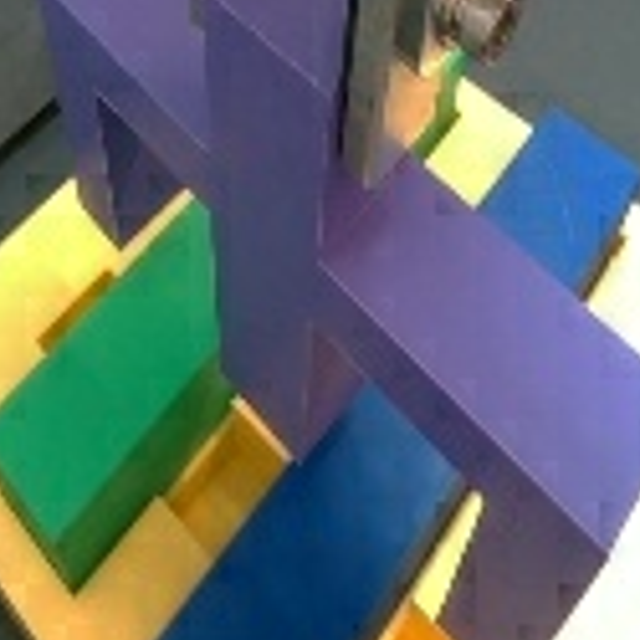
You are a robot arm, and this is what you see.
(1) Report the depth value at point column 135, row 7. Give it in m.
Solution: About 0.192 metres
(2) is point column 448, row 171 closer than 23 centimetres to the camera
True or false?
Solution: False
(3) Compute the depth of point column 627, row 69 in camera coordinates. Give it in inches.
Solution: About 16.7 inches
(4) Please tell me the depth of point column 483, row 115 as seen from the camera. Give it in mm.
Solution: About 327 millimetres
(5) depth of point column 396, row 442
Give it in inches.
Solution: About 9.1 inches
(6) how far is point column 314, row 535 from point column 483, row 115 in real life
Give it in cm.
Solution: About 16.7 centimetres
